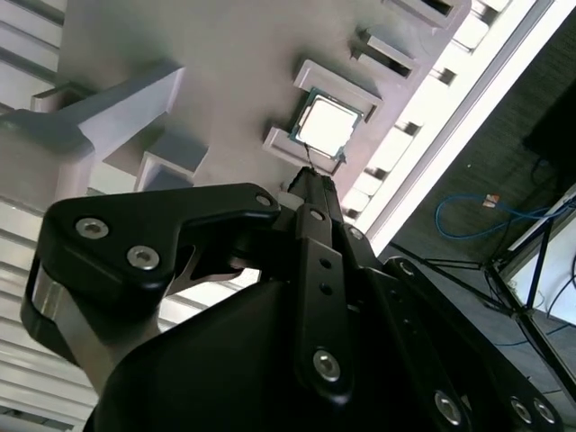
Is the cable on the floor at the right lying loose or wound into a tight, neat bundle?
The cable is lying loose on the floor.

Estimate how far from the lens the point located at column 226, row 54 is.
About 225 millimeters

Give the 3D distance separating the spot at column 537, row 340 and the spot at column 190, row 90.
About 1133 millimeters

Is the cpu located at column 326, row 124 farther from the camera than the spot at column 563, row 201, or is it the other way around?
The spot at column 563, row 201

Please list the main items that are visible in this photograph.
Black gripper, computer chip, grey fixture, blue cable

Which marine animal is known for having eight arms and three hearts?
The octopus

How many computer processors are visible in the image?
There is one computer processor visible.

